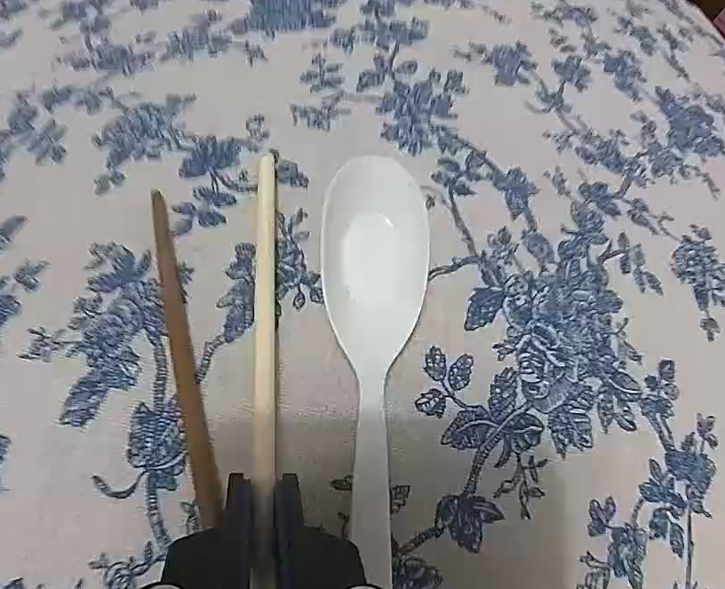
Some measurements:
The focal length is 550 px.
Operator: The spot at pixel (280, 415) is how far from the camera?
a) 0.470 metres b) 0.138 metres c) 0.255 metres d) 0.075 metres
Robot: b
Operator: The spot at pixel (92, 107) is how far from the camera?
a) 0.198 metres b) 0.094 metres
Robot: a
Operator: The cream chopstick @ (263, 329) is how far from the camera?
a) 0.077 metres b) 0.287 metres c) 0.149 metres
Robot: c
